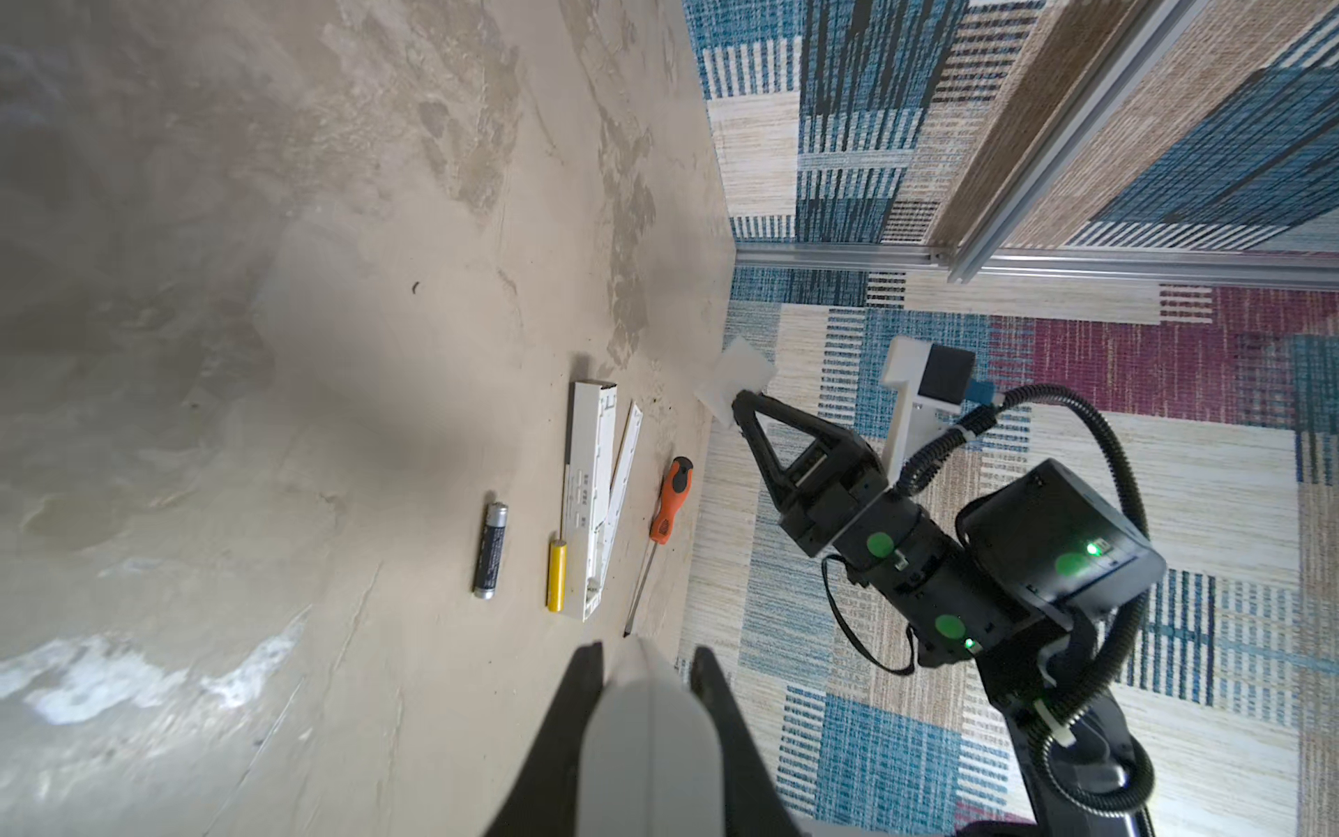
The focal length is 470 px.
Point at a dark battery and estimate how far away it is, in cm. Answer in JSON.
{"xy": [495, 518], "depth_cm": 23.1}
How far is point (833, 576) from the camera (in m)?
0.785
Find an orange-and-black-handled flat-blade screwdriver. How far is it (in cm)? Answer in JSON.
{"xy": [676, 486], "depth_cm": 55.2}
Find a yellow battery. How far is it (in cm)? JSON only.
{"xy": [560, 545], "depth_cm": 30.5}
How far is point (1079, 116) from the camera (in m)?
0.443
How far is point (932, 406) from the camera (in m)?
0.287
